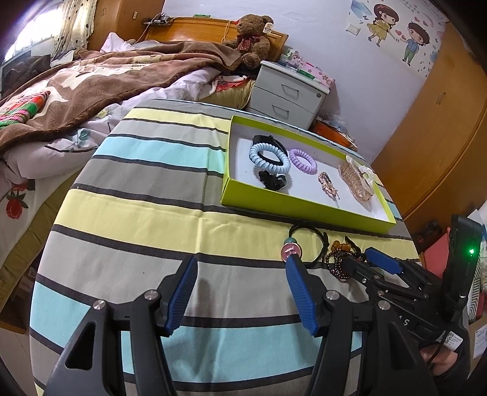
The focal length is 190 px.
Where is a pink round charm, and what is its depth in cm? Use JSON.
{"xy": [289, 248], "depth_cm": 16.7}
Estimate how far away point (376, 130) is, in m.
1.090
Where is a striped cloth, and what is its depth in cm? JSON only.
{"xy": [142, 205], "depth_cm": 15.8}
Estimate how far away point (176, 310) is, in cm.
7.4
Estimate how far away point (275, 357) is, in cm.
11.0
